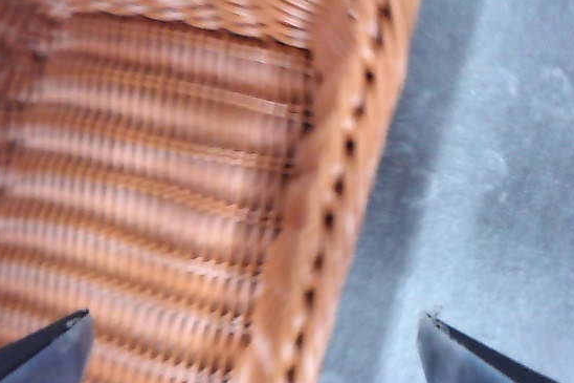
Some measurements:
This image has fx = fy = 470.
Prompt: Is the basket located at 133,213 still farther away than 20 centimetres along the line the tool tip is pointing? Yes or no?
Response: No

Prompt: sideways + vertical offset from gripper axis to the basket located at 133,213
Response: 5.8 centimetres left, 0.5 centimetres up

